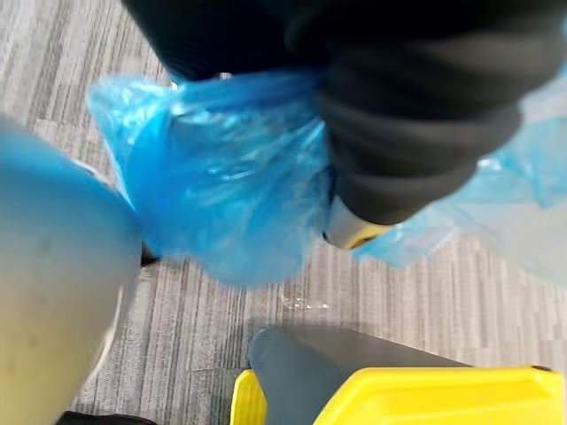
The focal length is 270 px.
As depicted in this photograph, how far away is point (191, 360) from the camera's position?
531 millimetres

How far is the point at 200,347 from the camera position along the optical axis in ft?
1.773

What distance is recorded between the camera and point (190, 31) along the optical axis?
61 mm

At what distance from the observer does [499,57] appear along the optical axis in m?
0.042

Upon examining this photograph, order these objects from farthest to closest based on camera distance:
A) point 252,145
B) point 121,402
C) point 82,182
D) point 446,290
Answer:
point 446,290 → point 121,402 → point 82,182 → point 252,145

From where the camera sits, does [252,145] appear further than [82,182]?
No

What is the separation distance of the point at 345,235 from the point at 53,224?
103mm

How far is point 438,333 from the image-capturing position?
2.644ft

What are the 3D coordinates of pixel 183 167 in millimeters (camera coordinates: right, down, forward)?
(-35, -17, 87)

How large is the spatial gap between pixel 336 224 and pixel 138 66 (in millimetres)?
664

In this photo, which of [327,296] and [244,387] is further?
[327,296]

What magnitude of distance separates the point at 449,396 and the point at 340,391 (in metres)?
0.103

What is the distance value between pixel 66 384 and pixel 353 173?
5.45 inches

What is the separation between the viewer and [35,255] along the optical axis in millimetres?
88

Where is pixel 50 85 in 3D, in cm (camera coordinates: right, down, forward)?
(-45.2, -25.1, 49.7)

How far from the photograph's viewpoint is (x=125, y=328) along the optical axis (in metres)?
0.494

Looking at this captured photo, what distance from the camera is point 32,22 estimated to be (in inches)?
19.58

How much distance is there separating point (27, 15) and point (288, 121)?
29.45 inches

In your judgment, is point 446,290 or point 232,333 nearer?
point 232,333

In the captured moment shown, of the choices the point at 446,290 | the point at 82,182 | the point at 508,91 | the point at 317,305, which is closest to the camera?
the point at 508,91

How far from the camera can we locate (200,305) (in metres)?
0.551

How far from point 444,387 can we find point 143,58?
74.8 centimetres

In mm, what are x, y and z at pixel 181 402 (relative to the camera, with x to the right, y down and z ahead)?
(-213, 348, 514)
